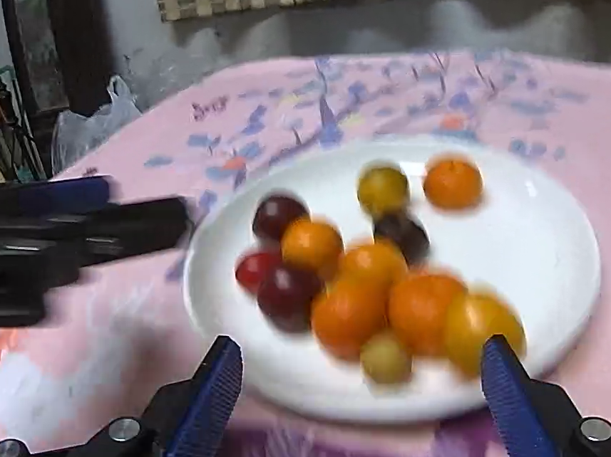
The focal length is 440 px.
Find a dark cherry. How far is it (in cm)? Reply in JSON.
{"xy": [279, 210], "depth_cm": 28.2}
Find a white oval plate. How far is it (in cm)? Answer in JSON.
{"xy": [528, 245], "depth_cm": 28.0}
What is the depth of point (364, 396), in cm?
20.3
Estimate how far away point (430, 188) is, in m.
0.320
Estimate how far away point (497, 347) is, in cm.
11.3
